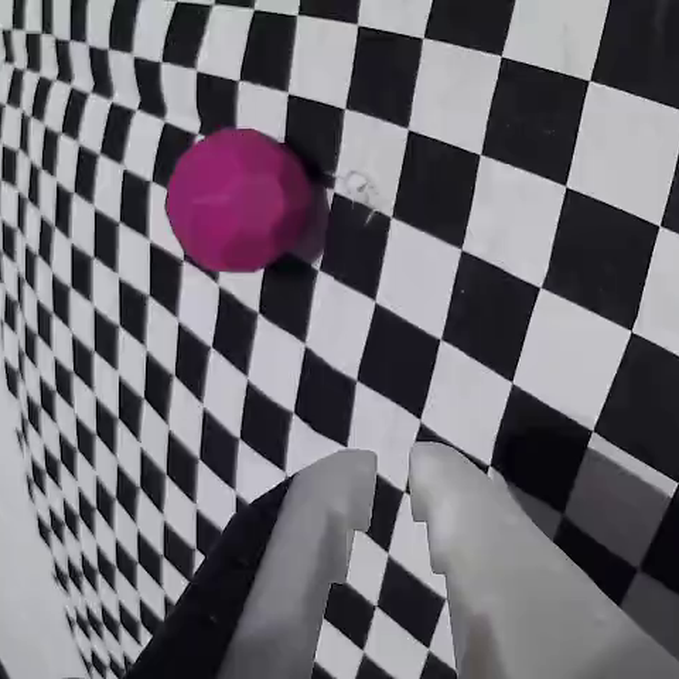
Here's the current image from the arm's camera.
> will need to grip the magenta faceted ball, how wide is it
Approximately 33 mm.
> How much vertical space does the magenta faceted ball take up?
Its top is 32 mm up.
